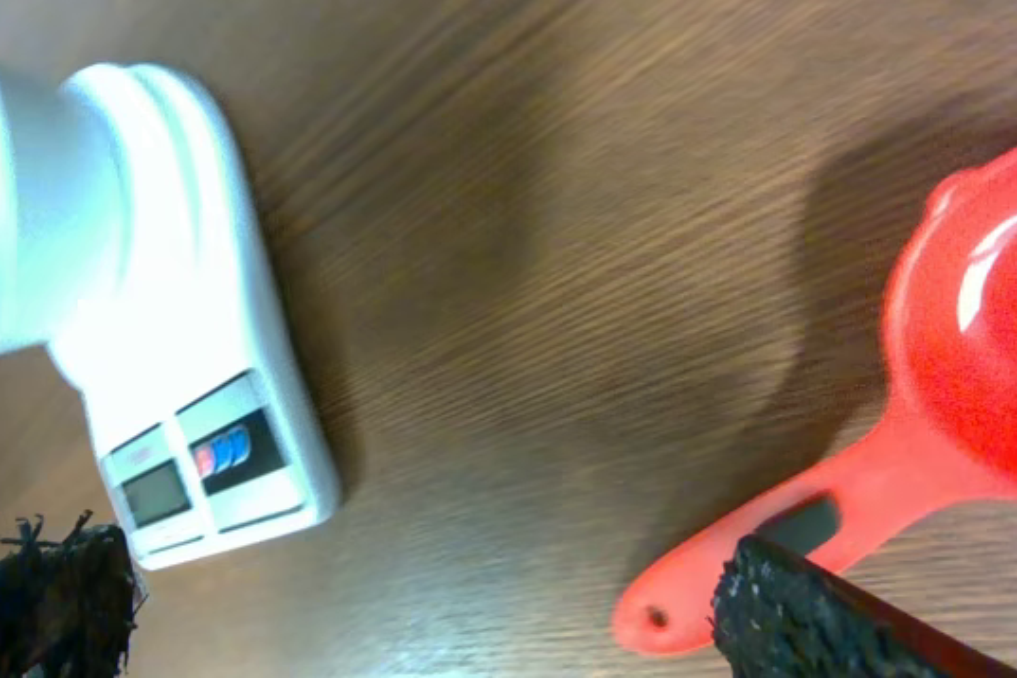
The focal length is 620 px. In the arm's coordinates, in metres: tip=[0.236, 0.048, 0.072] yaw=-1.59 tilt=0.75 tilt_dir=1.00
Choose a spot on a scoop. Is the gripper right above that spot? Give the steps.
Scoop: pixel (953, 449)
Where the gripper would land: (637, 455)
Error right in the image ≈ 0.063 m
Error up in the image ≈ 0.016 m
Image right, in the arm's axes = (cos(yaw), sin(yaw)) = (cos(-1.59), sin(-1.59)) = (-0.019, -1.000)
Image up, in the arm's axes = (-sin(yaw), cos(yaw)) = (1.000, -0.019)
Move = error right × image right + error up × image up = 0.063 × (-0.019, -1.000) + 0.016 × (1.000, -0.019) = (0.015, -0.063) m
Target = tip + move = (0.236, 0.048) + (0.015, -0.063) = (0.251, -0.015) m
Distance to move = √(0.015² + (-0.063)²) = 0.065 m
Lined up (within 0.02 m)? 0.065 ≥ 0.02, so no
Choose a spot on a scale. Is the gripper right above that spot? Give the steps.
Scale: pixel (127, 283)
Where the gripper would land: (637, 455)
Error right in the image ≈ -0.194 m
Error up in the image ≈ 0.046 m
Image right, in the arm's axes = (cos(yaw), sin(yaw)) = (cos(-1.59), sin(-1.59)) = (-0.019, -1.000)
Image up, in the arm's axes = (-sin(yaw), cos(yaw)) = (1.000, -0.019)
Move = error right × image right + error up × image up = -0.194 × (-0.019, -1.000) + 0.046 × (1.000, -0.019) = (0.050, 0.193) m
Target = tip + move = (0.236, 0.048) + (0.050, 0.193) = (0.286, 0.241) m
Distance to move = √(0.050² + 0.193²) = 0.199 m
Lined up (within 0.02 m)? 0.199 ≥ 0.02, so no
